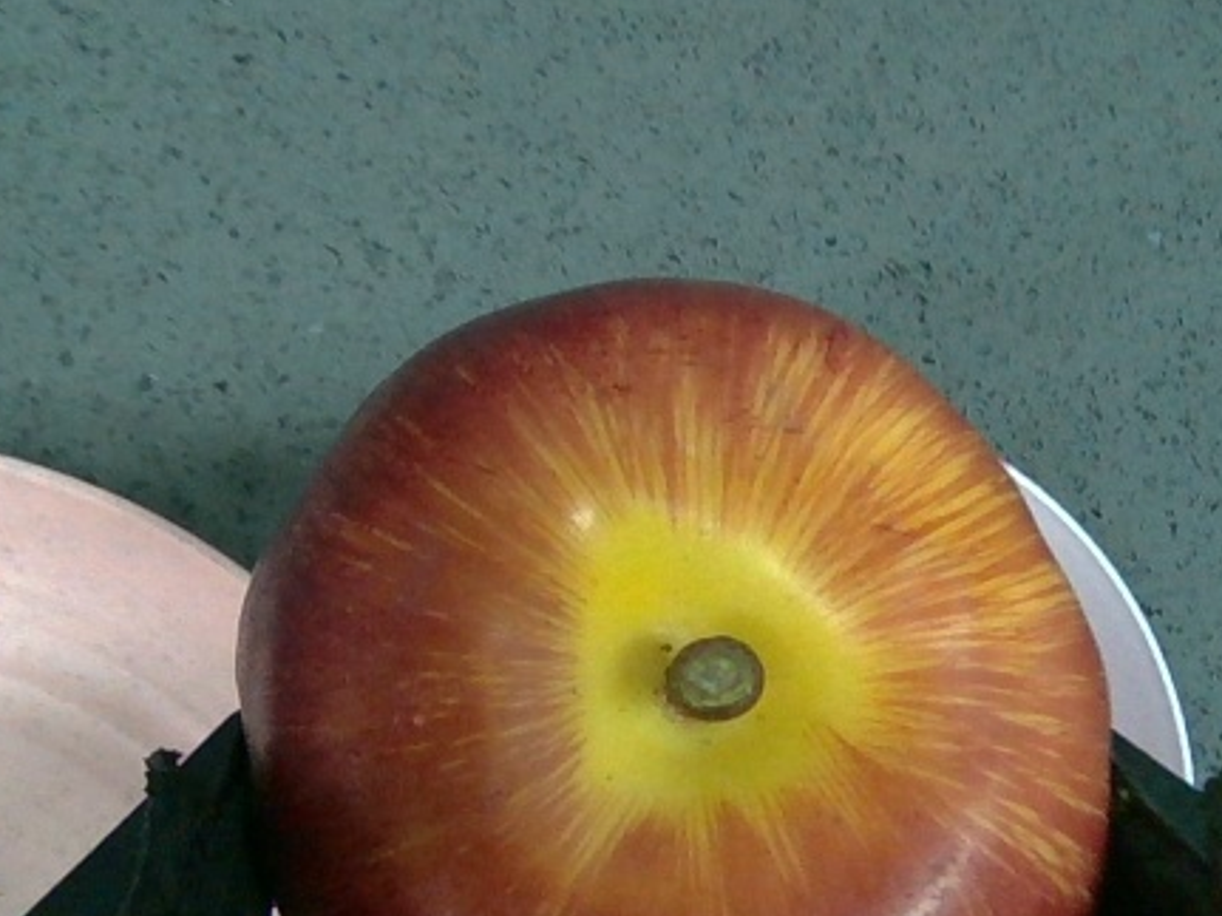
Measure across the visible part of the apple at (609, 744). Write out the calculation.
Actual span ≈ 6.6 cm
Edges: (256, 791), (1105, 680)
Span in the image = √((1105 − 256)² + (791 − 680)²) = 856 px
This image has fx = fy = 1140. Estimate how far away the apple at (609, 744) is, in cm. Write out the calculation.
Distance from the camera = focal length × actual span / span in the image = 1140 × 6.6 / 856 = 8.8 cm
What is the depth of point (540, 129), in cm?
25.9
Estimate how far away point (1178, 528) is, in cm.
26.4
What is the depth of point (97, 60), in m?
0.237
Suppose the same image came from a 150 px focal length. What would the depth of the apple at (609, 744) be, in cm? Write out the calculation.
Distance from the camera = focal length × actual span / span in the image = 150 × 6.6 / 856 = 1.2 cm
